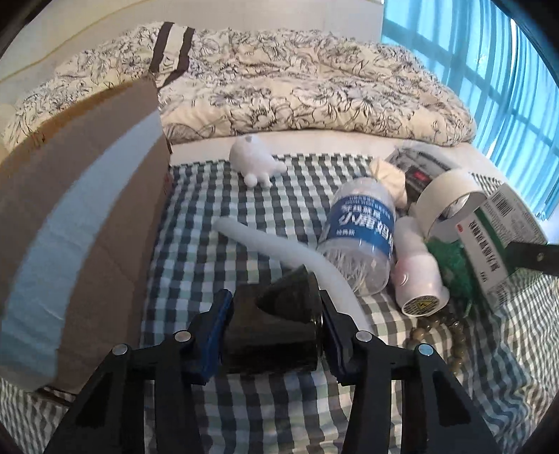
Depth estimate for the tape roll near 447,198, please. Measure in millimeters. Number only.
144
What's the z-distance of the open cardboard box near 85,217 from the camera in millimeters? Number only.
76
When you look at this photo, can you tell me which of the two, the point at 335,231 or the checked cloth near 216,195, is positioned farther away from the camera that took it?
checked cloth near 216,195
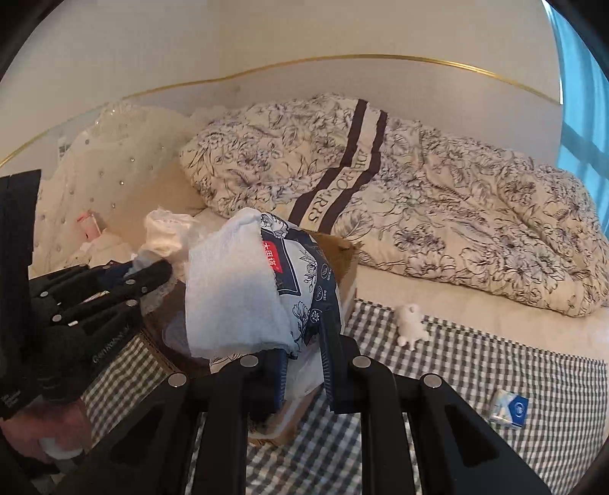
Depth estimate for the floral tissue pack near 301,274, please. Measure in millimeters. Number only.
121
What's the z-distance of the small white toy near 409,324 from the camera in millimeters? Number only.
344
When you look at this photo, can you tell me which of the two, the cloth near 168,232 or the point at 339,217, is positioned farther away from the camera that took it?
point at 339,217
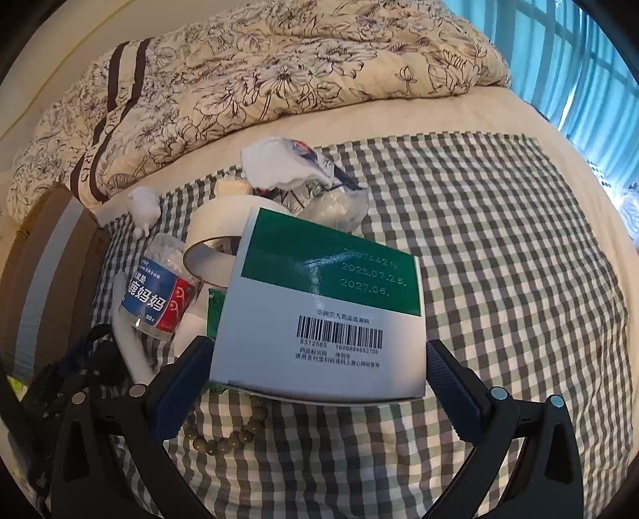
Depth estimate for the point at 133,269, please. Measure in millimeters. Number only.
258
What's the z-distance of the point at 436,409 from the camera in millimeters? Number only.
141
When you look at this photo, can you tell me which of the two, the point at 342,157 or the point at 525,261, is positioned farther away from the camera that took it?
point at 342,157
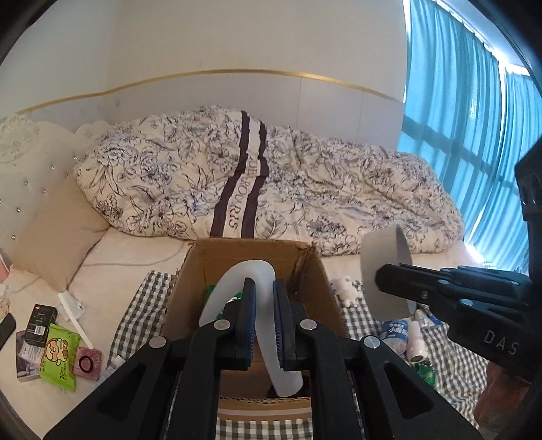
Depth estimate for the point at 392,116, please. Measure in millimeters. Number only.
1024
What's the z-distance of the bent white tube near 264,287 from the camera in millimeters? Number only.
123
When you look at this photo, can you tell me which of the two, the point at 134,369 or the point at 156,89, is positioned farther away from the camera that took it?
point at 156,89
